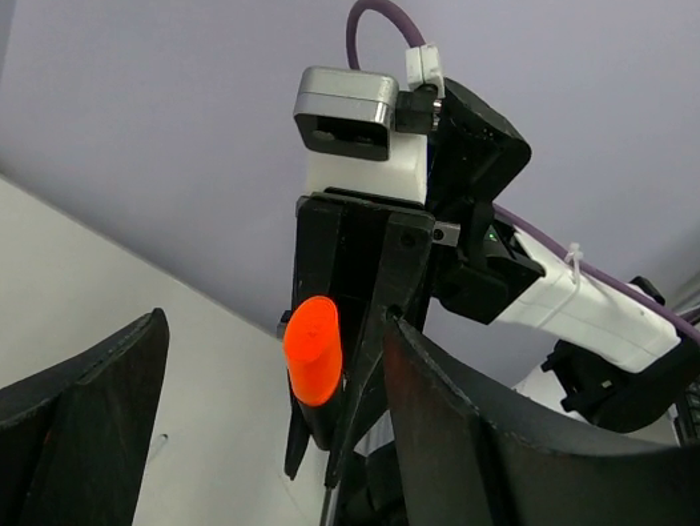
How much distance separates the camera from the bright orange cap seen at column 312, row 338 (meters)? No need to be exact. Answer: 0.19m
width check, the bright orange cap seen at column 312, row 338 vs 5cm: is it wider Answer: nope
